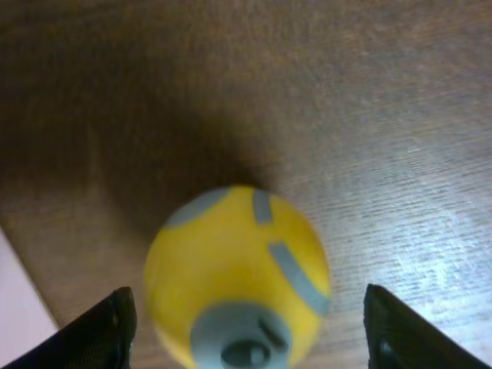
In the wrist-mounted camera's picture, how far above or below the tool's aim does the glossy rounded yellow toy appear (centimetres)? 1.6 centimeters up
